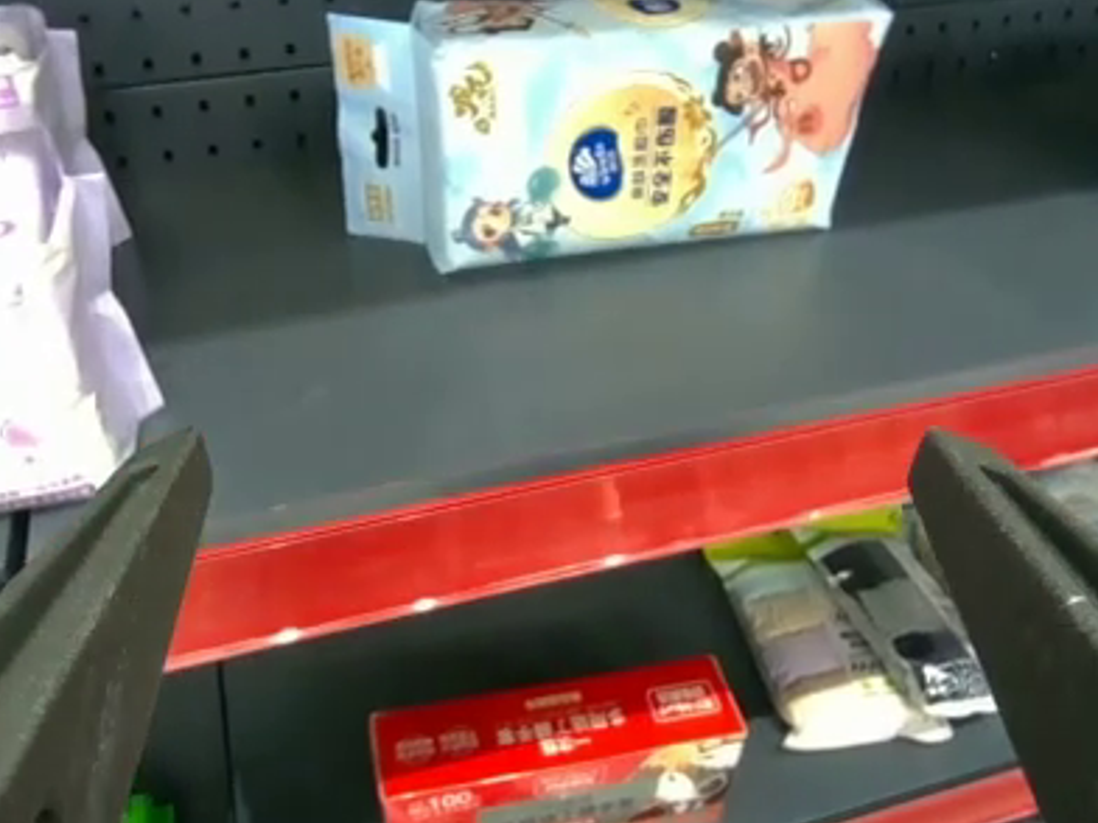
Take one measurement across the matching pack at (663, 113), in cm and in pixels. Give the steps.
Real size: about 24.5 cm
Edge pixels: (339, 145), (860, 94)
Apparent size = sqrt((860 - 339)^2 + (145 - 94)^2) = 523 px
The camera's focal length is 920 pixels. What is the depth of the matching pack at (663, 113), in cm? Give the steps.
Distance = focal length * real size / apparent size = 920 * 24.5 / 523 = 43.1 cm
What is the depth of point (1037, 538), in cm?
10.4
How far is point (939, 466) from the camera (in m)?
0.121
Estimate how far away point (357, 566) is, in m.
0.324
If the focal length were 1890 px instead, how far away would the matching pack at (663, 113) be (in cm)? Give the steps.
Distance = focal length * real size / apparent size = 1890 * 24.5 / 523 = 88.5 cm
